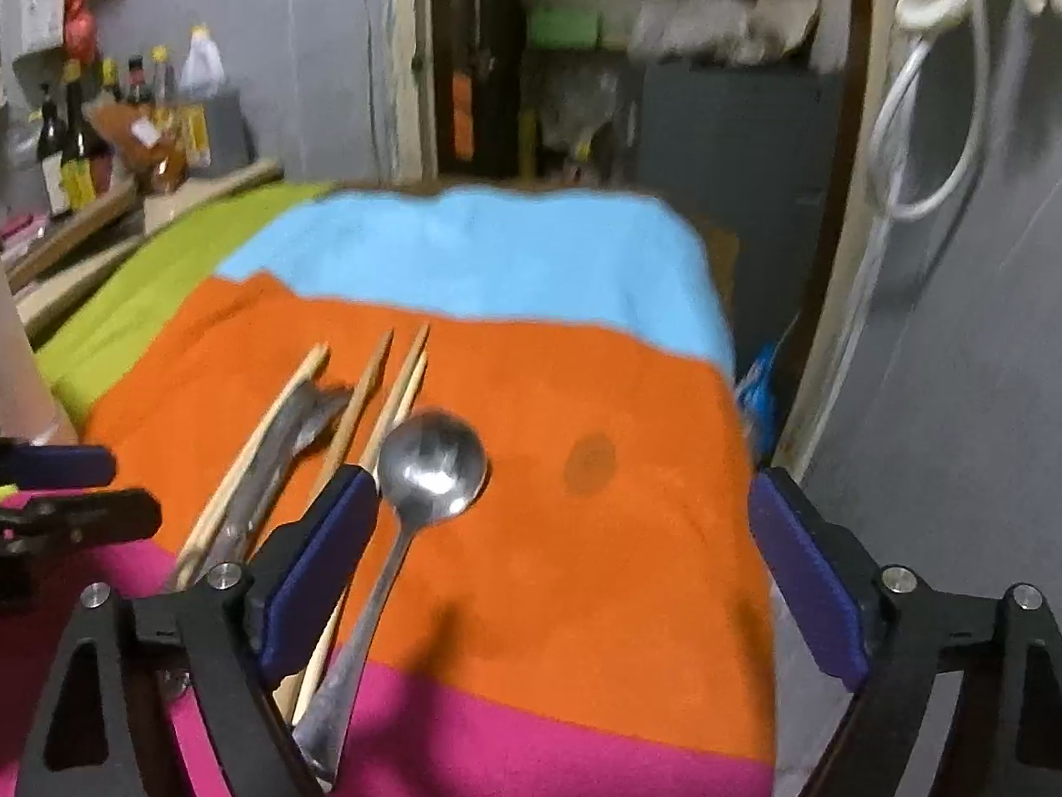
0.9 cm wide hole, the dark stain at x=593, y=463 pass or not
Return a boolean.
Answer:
False
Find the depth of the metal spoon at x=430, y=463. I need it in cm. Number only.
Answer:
19
